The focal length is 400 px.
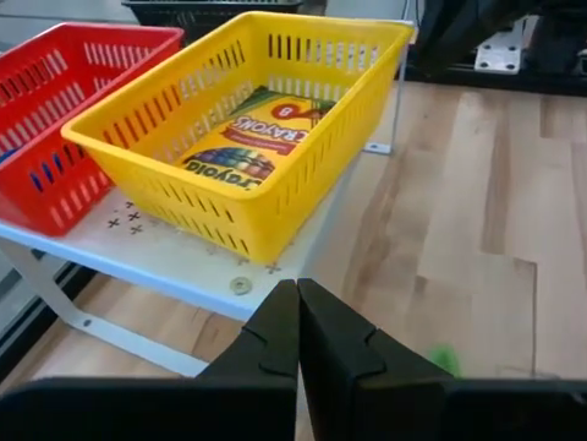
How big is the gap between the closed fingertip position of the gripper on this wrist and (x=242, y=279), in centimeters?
7.1

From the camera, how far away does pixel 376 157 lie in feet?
1.482

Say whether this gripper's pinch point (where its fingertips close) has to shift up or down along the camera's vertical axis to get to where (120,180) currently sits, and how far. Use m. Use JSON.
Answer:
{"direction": "up", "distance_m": 0.039}

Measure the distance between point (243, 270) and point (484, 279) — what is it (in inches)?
9.17

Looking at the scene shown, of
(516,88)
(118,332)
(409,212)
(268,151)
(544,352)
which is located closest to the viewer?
(268,151)

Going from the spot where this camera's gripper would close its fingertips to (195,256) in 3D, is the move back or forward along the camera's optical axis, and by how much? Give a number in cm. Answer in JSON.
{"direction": "forward", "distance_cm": 7.8}

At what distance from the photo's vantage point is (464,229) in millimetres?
369

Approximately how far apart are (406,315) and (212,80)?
0.221 meters

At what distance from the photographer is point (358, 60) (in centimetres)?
23.6

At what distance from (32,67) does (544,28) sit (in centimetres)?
53.5

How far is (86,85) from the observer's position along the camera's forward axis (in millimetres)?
286

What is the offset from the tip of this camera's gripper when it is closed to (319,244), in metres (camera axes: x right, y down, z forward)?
(0.011, -0.008, 0.087)

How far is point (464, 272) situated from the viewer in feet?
1.104

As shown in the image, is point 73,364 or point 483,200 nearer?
point 73,364

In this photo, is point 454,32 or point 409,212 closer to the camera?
point 454,32

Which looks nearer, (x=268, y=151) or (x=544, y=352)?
(x=268, y=151)

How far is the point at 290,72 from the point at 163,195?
0.439 ft

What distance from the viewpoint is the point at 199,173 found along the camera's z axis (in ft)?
0.693

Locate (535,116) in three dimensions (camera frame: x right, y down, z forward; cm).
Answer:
(27.8, -11.9, 48.0)

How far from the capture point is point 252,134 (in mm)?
232

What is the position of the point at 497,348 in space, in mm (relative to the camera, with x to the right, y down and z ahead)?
(143, 90, 289)

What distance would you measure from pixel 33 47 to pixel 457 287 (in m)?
0.357

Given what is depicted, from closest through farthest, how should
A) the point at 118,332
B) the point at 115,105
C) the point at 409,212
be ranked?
the point at 115,105
the point at 118,332
the point at 409,212

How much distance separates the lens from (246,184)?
0.201 meters

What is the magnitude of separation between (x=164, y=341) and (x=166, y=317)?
2.1cm

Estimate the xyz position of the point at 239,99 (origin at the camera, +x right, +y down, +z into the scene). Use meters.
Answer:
(-0.036, -0.079, 0.257)

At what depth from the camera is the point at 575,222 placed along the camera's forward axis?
1.198 ft
